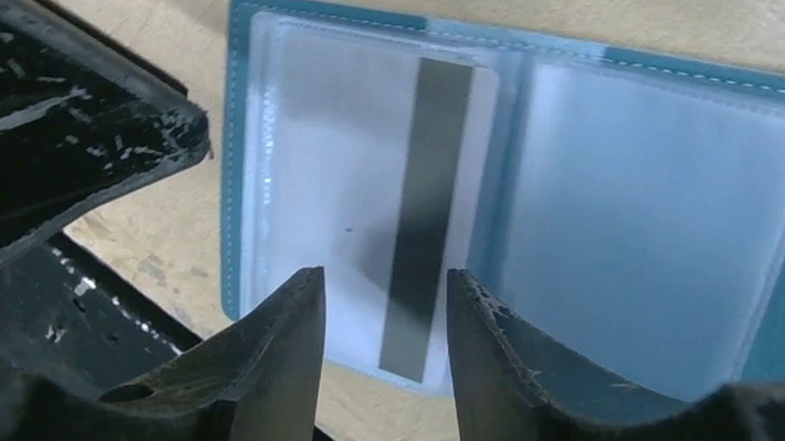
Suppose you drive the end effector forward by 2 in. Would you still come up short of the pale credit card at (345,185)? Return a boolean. False
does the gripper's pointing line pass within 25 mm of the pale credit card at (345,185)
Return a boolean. True
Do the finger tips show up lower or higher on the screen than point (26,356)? Higher
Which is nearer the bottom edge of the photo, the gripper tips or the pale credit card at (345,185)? The gripper tips
